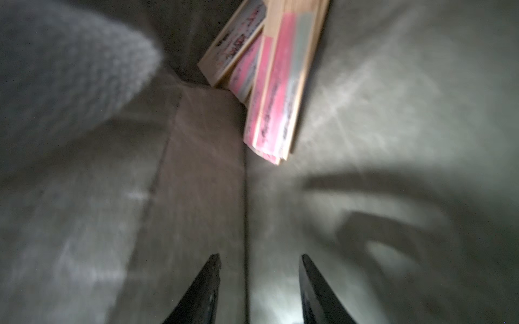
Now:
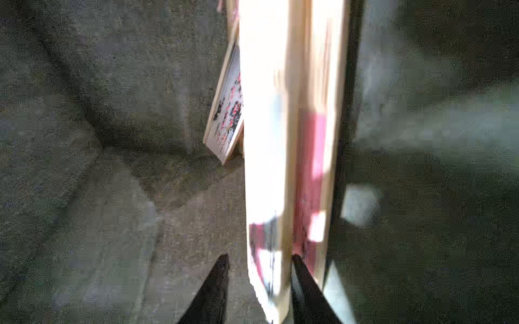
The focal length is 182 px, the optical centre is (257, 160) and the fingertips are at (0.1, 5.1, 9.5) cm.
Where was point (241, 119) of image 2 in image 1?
[242, 48]
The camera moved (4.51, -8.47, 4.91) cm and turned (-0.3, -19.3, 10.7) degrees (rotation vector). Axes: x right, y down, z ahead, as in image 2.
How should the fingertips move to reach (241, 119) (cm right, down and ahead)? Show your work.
Same point in image 1: (242, 48)
Lens distortion: small, but non-square pixels can throw off triangulation
Depth ≈ 15.5 cm
Right of the camera ≈ -1.4 cm
Down from the camera ≈ -3.3 cm
From the fingertips = (right, down, depth) - fingertips = (-1.4, -3.3, 15.5) - (0.1, 5.1, 9.5) = (-1.5, -8.4, 6.0) cm
Between the fingers? no
